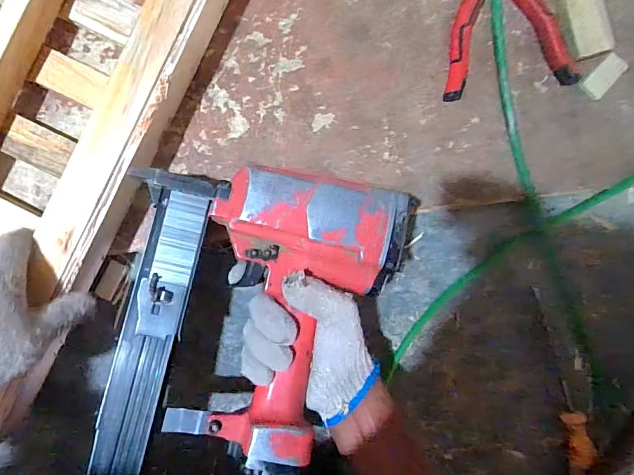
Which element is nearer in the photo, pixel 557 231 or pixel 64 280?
pixel 64 280

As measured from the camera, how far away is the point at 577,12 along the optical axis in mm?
459

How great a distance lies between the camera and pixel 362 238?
34.1 cm

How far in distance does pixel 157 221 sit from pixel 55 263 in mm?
94

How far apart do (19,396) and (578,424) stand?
1.820 feet

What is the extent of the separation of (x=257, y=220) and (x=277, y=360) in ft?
0.37

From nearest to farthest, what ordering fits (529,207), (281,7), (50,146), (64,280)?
(64,280)
(50,146)
(281,7)
(529,207)

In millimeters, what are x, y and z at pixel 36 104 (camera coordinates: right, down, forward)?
(-276, -130, 381)

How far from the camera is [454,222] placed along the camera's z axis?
0.45m

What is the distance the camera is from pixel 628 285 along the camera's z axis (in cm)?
53.6

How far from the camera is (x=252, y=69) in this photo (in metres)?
0.41

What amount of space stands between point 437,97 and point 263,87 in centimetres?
17.8

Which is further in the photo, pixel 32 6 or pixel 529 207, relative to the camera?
pixel 529 207

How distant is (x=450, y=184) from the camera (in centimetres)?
44.2

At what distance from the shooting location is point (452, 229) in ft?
1.48

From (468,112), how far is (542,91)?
8.5cm

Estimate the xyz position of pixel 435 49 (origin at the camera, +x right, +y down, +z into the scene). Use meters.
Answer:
(0.118, -0.191, 0.436)

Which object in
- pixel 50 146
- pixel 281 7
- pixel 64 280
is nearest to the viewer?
pixel 64 280

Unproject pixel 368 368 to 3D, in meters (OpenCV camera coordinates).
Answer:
(0.043, 0.111, 0.352)

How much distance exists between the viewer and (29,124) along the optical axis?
363mm

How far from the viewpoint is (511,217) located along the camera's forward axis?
0.46 meters

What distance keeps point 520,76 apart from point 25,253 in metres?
0.51
